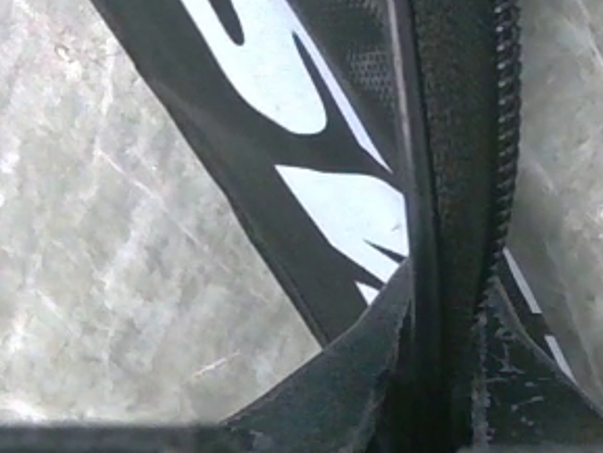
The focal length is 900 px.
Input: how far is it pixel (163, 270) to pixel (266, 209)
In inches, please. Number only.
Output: 1.5
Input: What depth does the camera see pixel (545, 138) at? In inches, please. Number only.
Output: 8.9
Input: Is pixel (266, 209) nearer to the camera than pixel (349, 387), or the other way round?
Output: pixel (349, 387)
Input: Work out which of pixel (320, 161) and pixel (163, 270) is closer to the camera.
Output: pixel (320, 161)
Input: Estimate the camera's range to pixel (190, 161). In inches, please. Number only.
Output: 10.1
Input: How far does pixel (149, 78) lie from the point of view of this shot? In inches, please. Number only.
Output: 9.9
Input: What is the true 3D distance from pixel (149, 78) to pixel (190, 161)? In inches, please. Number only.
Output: 1.0
